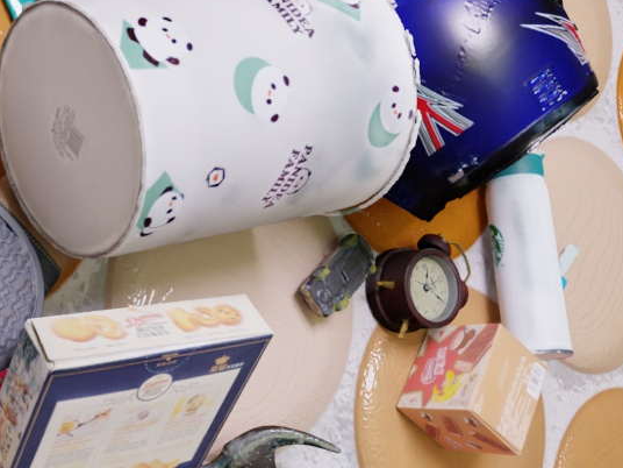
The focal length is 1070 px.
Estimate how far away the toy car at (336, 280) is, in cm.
98.8
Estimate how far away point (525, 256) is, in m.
1.069
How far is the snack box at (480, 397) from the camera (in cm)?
101.3
